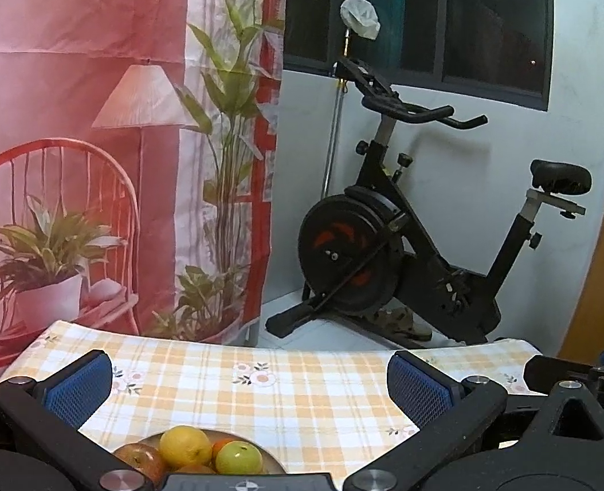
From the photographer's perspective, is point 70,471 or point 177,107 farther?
point 177,107

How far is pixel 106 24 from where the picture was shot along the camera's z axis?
2.016ft

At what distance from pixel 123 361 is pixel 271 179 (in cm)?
75.7

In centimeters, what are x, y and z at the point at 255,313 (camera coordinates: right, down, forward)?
(-14.4, 21.4, 133.4)

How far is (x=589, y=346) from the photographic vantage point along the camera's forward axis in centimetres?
85.5

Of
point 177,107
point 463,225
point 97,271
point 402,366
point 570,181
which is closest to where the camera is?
point 402,366

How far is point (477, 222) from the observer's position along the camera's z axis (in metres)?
1.586

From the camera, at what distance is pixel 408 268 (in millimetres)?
1536

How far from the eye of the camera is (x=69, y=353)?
1.903 ft

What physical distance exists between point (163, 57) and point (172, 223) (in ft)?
1.195

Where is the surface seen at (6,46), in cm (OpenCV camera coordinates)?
(-42.0, -29.9, 46.7)

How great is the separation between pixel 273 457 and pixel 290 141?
4.839ft

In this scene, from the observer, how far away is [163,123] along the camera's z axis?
0.812 m

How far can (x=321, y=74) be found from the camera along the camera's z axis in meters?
1.794

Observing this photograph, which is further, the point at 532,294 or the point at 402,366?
the point at 532,294

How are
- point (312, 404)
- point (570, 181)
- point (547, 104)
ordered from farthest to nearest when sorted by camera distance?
point (547, 104), point (570, 181), point (312, 404)

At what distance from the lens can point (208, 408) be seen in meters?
0.527

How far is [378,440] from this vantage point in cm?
50.6

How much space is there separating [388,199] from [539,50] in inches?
34.94

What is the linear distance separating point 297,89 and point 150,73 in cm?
102.7

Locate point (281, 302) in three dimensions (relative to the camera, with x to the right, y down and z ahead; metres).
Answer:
(-0.091, 0.251, 1.892)

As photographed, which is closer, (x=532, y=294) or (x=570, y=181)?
(x=570, y=181)

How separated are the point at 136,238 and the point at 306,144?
1.126 meters
